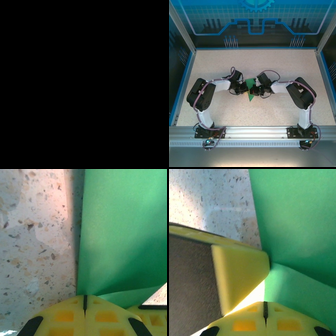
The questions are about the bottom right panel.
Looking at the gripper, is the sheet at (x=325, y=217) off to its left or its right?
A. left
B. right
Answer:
B.
